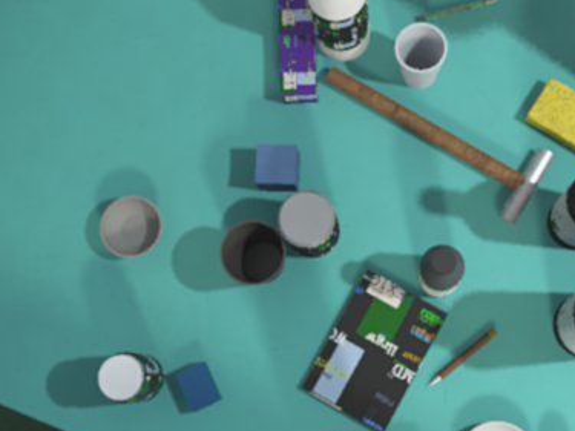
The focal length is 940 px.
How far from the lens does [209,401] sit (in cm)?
124.6

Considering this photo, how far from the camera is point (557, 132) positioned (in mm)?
1251

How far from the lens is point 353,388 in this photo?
1.241m

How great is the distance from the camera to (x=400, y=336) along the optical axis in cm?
124.5

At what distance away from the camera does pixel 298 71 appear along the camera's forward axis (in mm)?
1302

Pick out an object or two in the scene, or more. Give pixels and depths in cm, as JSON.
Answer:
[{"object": "box", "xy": [296, 43], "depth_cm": 130.9}]

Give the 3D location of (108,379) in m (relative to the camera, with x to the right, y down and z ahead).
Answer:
(-0.223, 0.205, 1.190)

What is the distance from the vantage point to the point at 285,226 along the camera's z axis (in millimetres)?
1189

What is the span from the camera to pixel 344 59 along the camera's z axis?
52.23 inches

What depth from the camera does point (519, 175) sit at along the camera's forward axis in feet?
4.107
